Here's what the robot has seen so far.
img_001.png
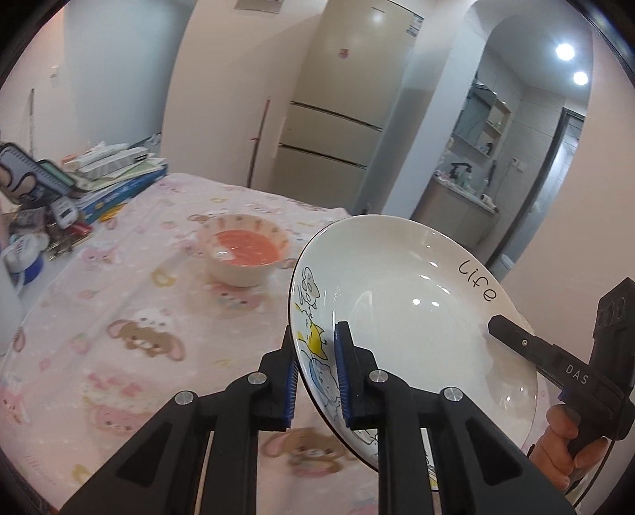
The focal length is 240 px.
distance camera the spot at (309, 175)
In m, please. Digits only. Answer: 1.299
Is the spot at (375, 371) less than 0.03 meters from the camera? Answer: no
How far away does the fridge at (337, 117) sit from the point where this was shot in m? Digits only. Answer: 1.106
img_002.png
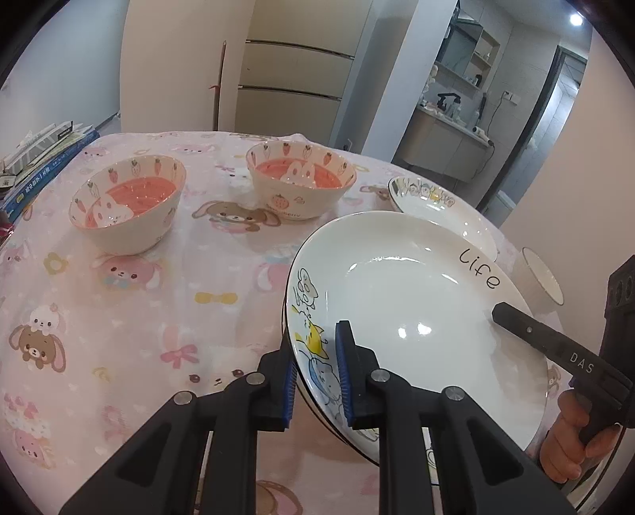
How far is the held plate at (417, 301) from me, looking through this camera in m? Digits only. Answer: 0.177
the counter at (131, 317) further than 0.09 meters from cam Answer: yes
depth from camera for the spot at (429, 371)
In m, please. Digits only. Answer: 0.142
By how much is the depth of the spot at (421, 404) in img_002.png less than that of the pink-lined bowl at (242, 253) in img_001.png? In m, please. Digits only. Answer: 0.284
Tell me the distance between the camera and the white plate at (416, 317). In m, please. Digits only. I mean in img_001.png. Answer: 0.169
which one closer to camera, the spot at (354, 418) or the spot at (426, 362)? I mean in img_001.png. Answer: spot at (354, 418)
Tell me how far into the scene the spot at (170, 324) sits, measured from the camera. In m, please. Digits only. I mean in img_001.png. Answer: 0.229
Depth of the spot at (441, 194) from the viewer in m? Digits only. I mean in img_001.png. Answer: 1.509
